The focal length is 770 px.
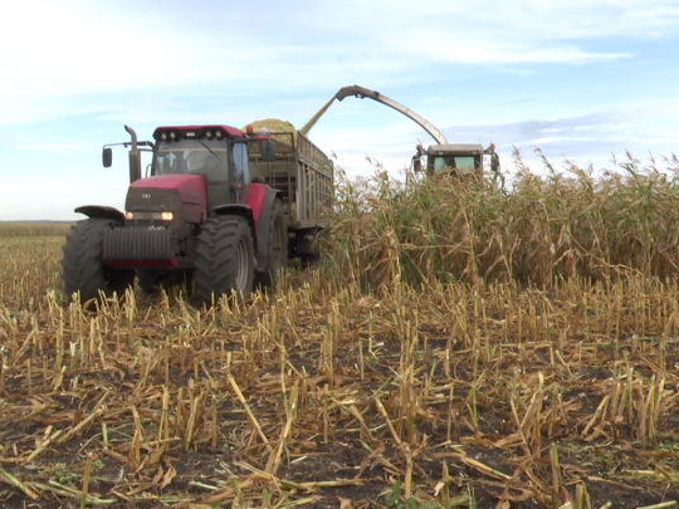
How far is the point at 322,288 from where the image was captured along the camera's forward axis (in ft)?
27.7

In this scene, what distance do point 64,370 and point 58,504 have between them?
71.8 inches

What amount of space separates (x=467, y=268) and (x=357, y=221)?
55.1 inches

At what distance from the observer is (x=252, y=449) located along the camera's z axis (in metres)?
3.44

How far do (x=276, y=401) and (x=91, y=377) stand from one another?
144cm

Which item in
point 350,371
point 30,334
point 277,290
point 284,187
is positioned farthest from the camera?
point 284,187

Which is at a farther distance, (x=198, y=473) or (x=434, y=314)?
(x=434, y=314)

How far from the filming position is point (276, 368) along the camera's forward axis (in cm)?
494

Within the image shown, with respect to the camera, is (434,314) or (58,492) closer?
(58,492)

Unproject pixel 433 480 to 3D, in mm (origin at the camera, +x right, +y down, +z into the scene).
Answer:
(372, 898, 3032)

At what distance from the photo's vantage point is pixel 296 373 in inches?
180

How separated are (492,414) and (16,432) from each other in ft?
7.94

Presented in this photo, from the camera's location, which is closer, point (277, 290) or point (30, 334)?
point (30, 334)

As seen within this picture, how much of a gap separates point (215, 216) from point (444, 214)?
265cm

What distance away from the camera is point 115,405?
422 cm

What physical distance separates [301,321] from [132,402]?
2.58 m

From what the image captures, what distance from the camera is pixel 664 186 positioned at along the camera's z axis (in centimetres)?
911

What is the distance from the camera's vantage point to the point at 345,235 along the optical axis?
8.82 m

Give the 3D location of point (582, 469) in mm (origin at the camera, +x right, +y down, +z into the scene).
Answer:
(1010, 893, 3160)

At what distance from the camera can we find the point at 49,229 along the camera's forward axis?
40.4 meters

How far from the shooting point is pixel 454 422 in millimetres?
3594

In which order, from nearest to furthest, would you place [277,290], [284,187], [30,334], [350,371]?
[350,371] < [30,334] < [277,290] < [284,187]

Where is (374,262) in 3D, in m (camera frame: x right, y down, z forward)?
(0.39, 0.08, 8.62)
